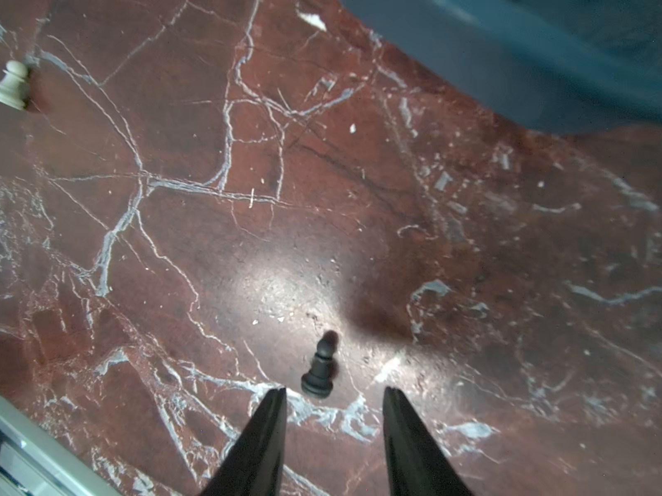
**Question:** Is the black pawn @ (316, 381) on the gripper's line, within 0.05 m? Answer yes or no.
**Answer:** yes

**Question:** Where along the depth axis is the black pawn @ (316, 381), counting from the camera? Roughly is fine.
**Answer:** 0.13 m

